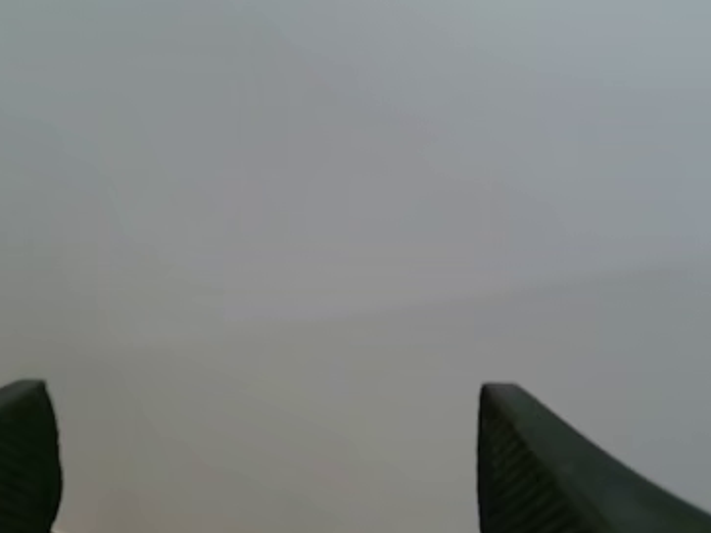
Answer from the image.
does the spot at pixel (574, 18) exceed 0.8 meters in distance from the camera
Write 1 for yes and 0 for no.
0
does the spot at pixel (61, 118) exceed 0.8 meters in distance from the camera
Write 1 for yes and 0 for no.
0
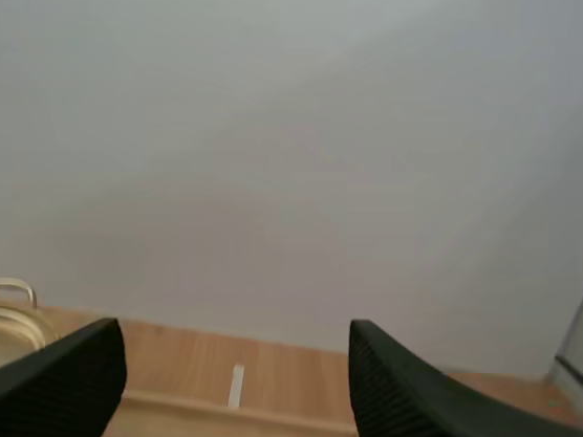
does the spot at pixel (137, 312) exceed 0.4 meters in distance from the camera
Write 1 for yes and 0 for no.
1
does the spot at pixel (438, 311) exceed 1 meter in distance from the camera
Write 1 for yes and 0 for no.
0
